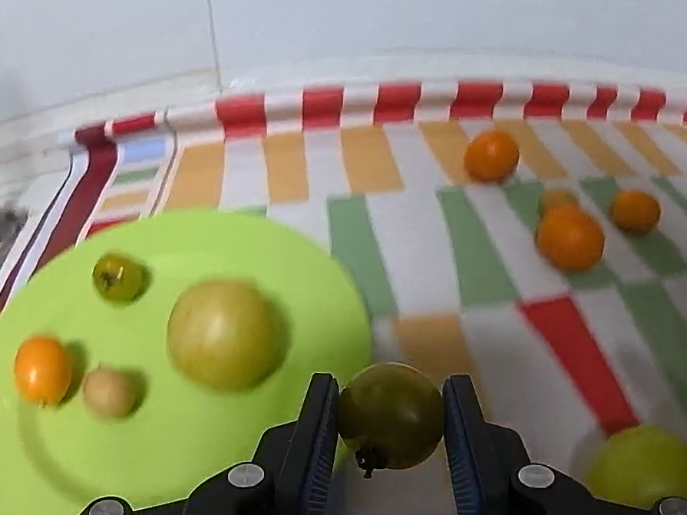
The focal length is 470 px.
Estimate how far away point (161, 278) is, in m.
0.253
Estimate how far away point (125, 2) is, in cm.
30.0
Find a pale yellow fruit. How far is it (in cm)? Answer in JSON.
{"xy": [226, 334], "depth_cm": 17.9}
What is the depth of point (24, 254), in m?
0.278
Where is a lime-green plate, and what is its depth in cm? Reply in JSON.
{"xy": [39, 465], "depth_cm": 15.7}
